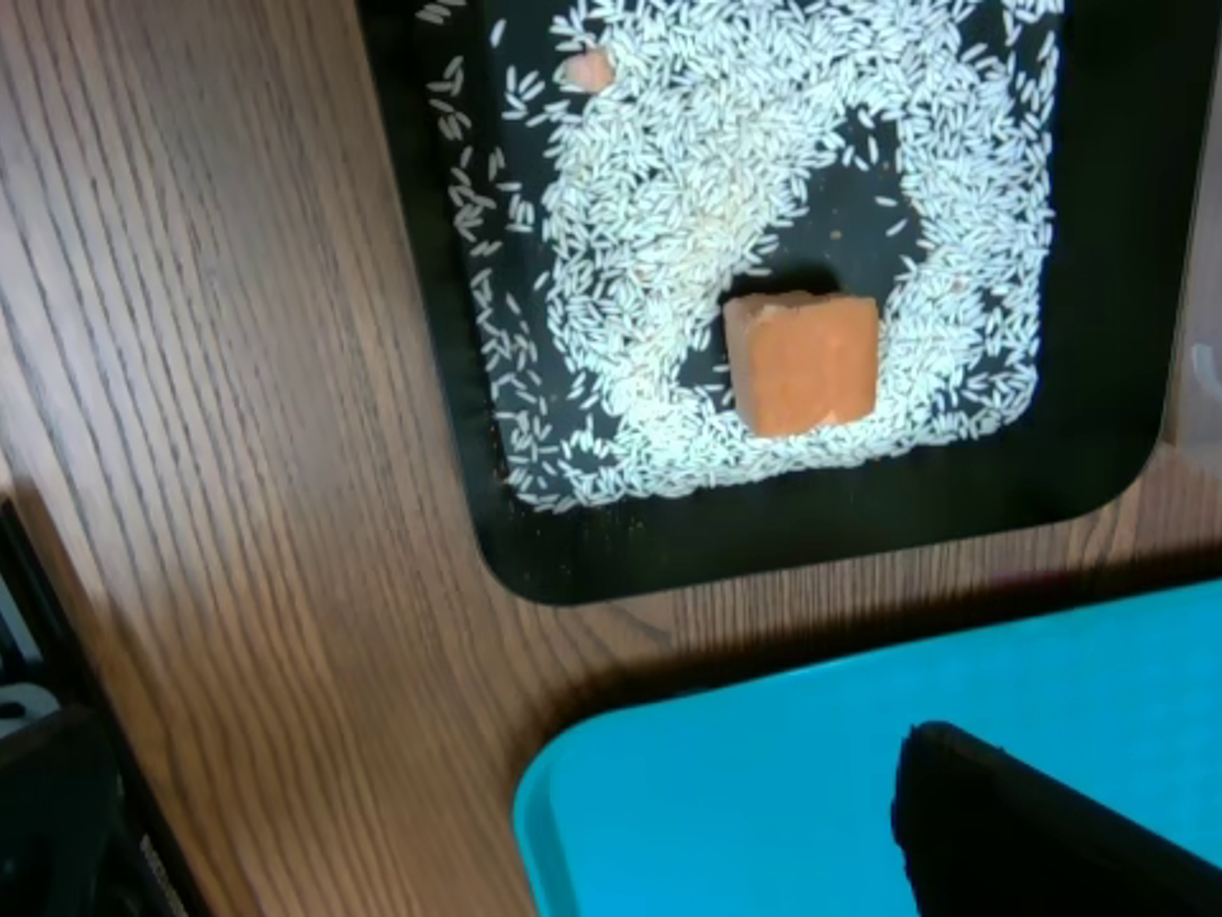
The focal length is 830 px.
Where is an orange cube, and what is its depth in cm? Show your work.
Location: (803, 362)
Opposite edges: (732, 367), (877, 358)
Span in pixels = √((877 - 732)² + (367 - 358)²) = 145 px
Physical span ≈ 3.9 cm
Depth = focal length × physical span / span in pixels = 830 × 3.9 / 145 = 22.3 cm
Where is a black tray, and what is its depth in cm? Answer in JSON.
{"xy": [810, 533], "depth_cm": 26.1}
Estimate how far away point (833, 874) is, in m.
0.34
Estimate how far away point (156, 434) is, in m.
0.25
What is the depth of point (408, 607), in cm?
28.2
